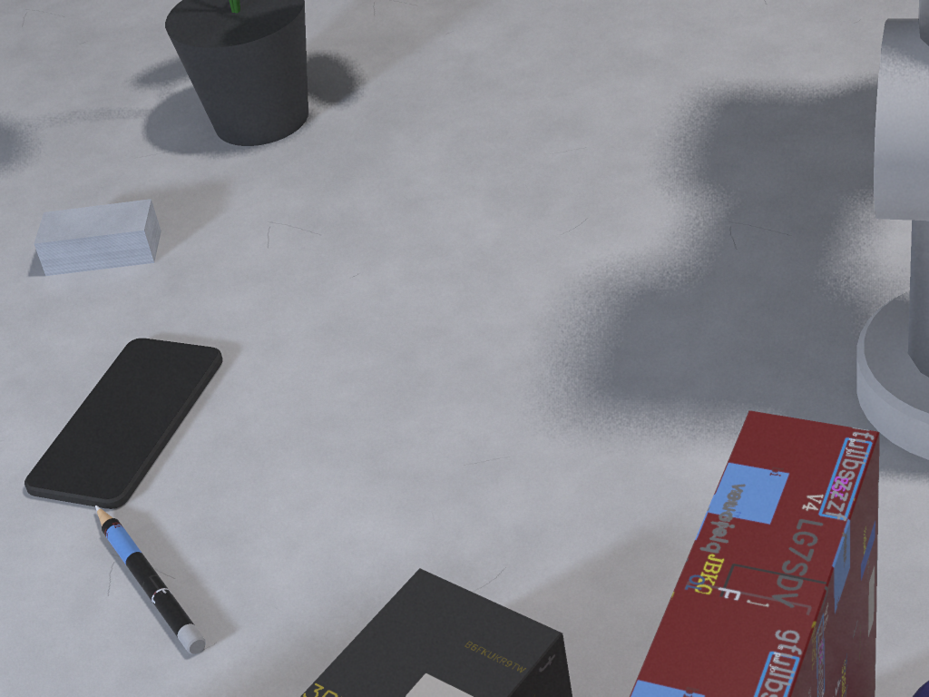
Relative to the marker seen at (151, 584), the block seen at (98, 237) is further back by 252 millimetres.
Of the two, the phone seen at (123, 423) and the point at (456, 644), the one nearest the camera is the point at (456, 644).
The straight-line distance between the marker seen at (151, 584) and the phone seen at (123, 423) is 151 millimetres.
The depth of the point at (404, 662) is 840 millimetres.
Measured from the camera, the point at (75, 495) is 1047 millimetres away.
The distance between the lens and the point at (121, 499) is 1041 millimetres.
